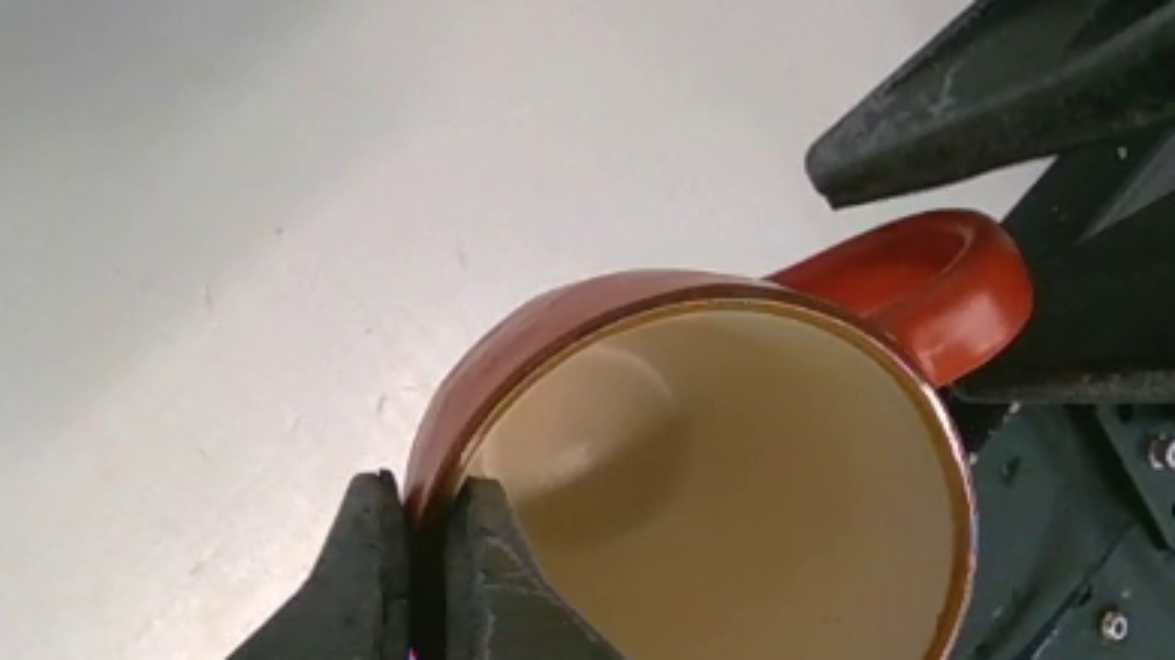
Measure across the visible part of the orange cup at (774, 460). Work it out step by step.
Actual size ≈ 6.2 cm
Endpoints: (440, 387), (975, 505)
Apparent size = √((975 - 440)² + (505 - 387)²) = 548 px
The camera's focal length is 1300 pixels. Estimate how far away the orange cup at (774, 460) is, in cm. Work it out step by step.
Depth = focal length × actual size / apparent size = 1300 × 6.2 / 548 = 14.7 cm
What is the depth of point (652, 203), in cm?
30.8
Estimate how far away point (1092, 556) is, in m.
0.38
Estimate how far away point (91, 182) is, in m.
0.25
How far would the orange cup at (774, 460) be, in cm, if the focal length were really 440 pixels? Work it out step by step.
Depth = focal length × actual size / apparent size = 440 × 6.2 / 548 = 5.0 cm
